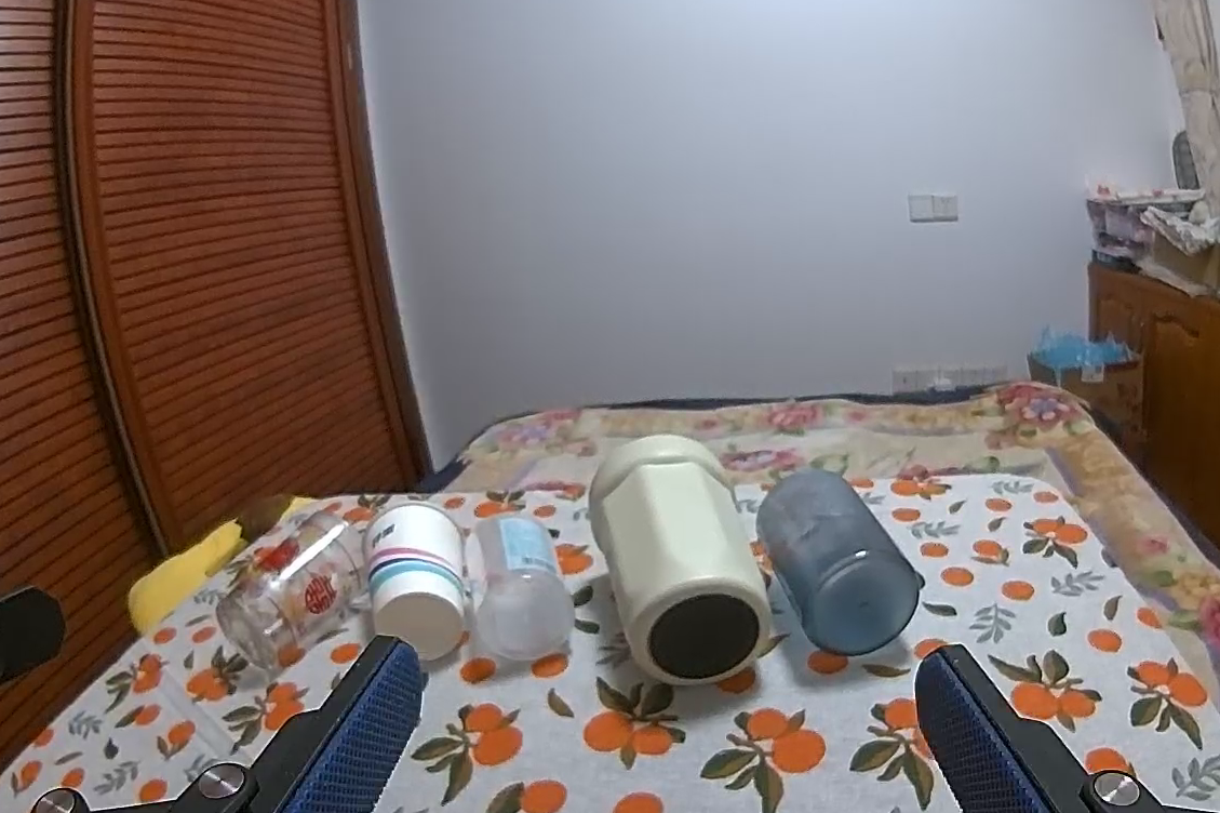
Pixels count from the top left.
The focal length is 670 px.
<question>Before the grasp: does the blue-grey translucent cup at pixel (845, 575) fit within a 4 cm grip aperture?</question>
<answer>No</answer>
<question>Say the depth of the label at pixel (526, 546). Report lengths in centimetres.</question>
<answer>Approximately 36.8 cm</answer>
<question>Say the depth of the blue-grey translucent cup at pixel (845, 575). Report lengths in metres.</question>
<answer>Approximately 0.309 m</answer>
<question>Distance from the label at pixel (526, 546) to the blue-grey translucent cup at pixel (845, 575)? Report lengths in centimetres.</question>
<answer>Approximately 17.5 cm</answer>
